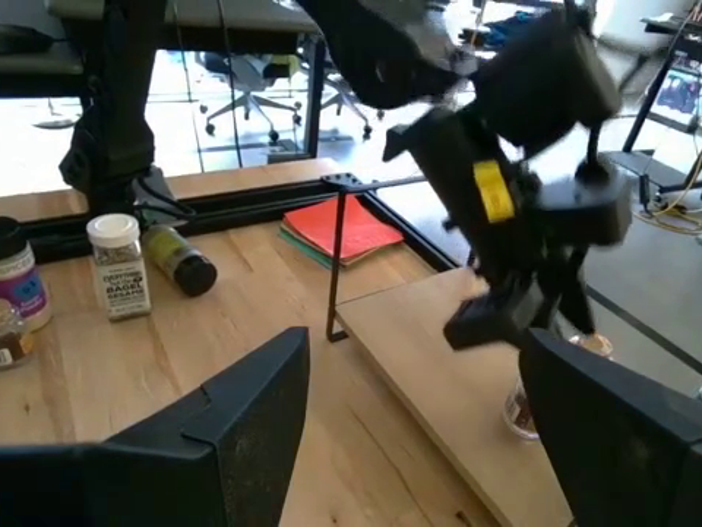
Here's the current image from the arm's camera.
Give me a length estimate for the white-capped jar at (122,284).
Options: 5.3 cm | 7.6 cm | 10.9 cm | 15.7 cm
10.9 cm
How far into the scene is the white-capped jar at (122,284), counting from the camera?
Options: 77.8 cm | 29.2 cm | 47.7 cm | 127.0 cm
47.7 cm
